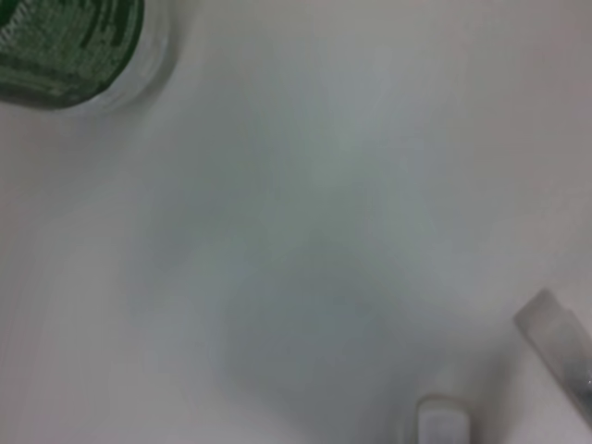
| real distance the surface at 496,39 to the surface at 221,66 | 8 cm |
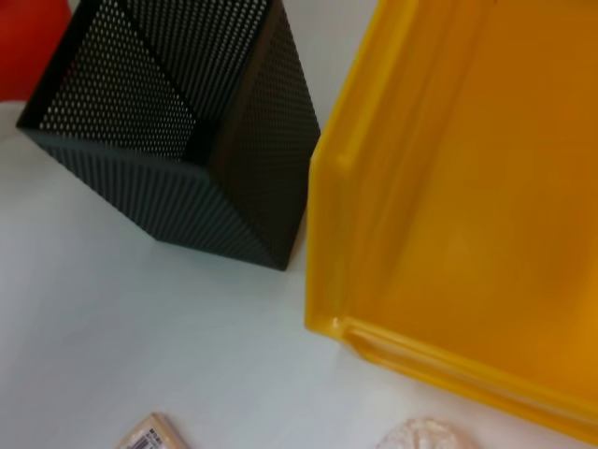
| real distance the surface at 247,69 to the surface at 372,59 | 4 cm |
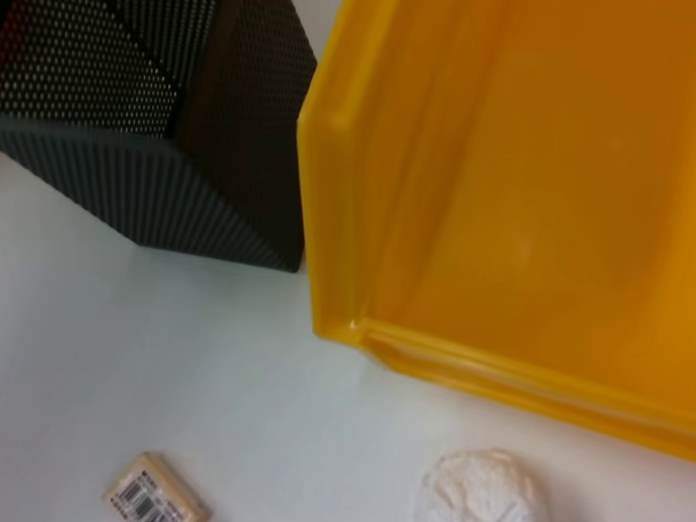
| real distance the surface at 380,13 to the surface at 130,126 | 14 cm |
